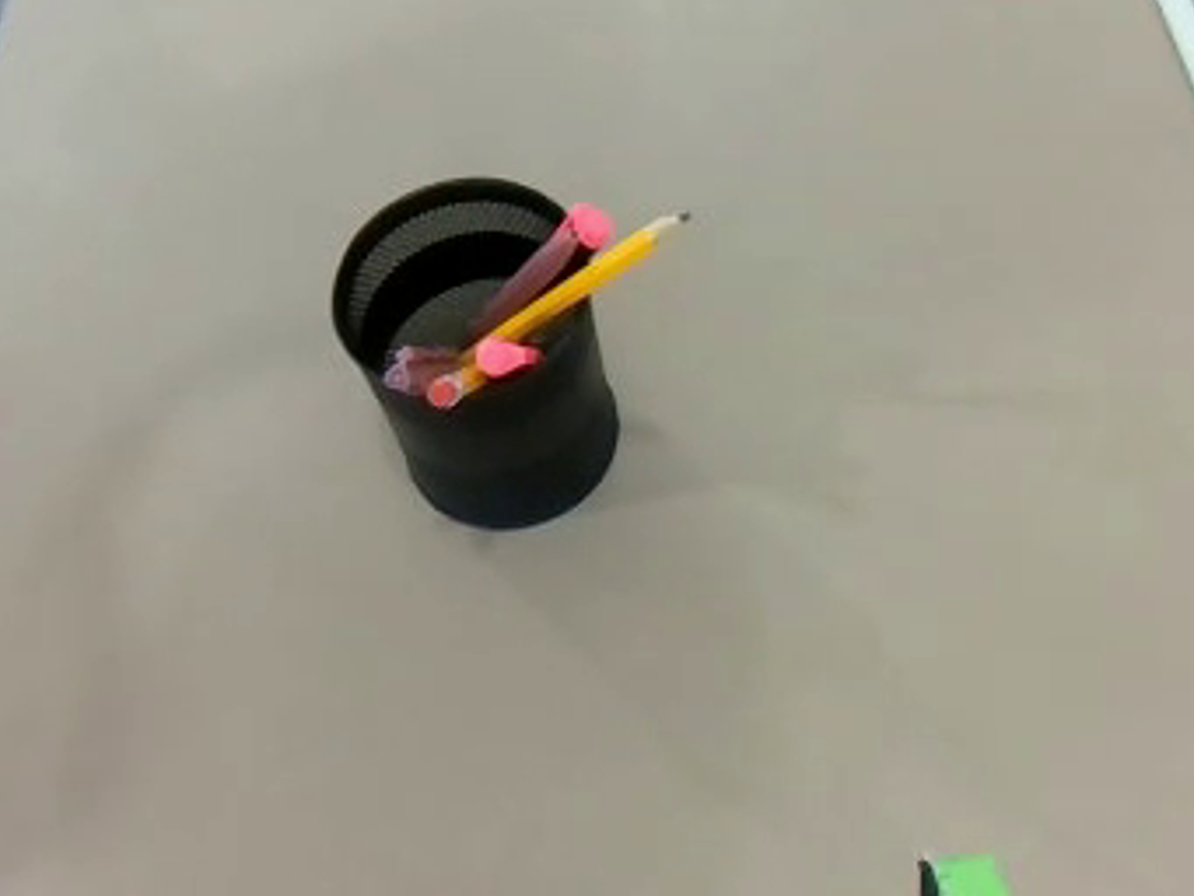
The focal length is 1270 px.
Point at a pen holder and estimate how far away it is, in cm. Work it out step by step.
Pixel: (502, 460)
Edge pixels: (426, 191), (522, 527)
Size in the image = √((522 - 426)² + (527 - 191)²) = 349 px
Actual size ≈ 12.4 cm
Depth = focal length · actual size / size in the image = 1270 · 12.4 / 349 = 45.1 cm
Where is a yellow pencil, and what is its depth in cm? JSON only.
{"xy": [604, 267], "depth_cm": 35.4}
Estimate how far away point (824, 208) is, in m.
0.50
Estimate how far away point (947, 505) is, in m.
0.44
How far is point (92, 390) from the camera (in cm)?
51.4
